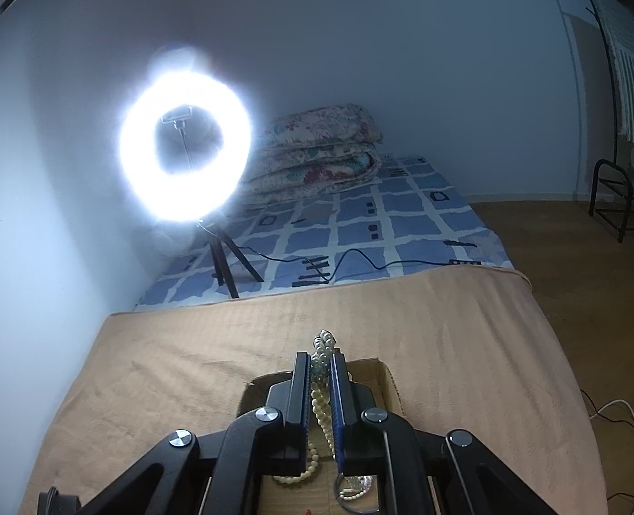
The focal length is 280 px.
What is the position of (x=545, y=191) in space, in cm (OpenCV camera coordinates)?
(147.6, -48.0, 133.3)

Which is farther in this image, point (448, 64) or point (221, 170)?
point (448, 64)

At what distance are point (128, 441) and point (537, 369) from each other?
2.081 ft

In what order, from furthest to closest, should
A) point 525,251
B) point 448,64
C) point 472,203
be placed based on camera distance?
1. point 472,203
2. point 448,64
3. point 525,251

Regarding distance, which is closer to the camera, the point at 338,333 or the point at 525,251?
the point at 338,333

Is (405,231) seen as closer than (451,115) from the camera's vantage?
Yes

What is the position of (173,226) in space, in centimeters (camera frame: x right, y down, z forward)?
(-54.3, -13.0, 96.3)

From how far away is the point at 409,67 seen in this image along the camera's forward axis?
112.8 cm

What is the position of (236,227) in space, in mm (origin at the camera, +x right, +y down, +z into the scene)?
(-296, -114, 1002)

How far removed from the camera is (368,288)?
0.50 metres

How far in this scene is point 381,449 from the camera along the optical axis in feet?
0.21

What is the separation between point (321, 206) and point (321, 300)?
1.746 feet

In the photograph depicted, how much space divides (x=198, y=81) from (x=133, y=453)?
0.65 m

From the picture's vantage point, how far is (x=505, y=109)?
1.15 m

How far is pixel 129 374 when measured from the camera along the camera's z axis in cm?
44.0

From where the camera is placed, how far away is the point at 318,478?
0.770 feet

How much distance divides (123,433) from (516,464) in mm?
573

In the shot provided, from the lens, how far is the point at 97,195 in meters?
0.62

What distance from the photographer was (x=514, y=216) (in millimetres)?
1255

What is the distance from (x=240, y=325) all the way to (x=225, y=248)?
423 millimetres

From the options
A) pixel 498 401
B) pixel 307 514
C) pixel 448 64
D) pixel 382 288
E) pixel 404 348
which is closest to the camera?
pixel 307 514

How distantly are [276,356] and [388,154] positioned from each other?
129.3 centimetres

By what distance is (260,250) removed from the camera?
0.78 m
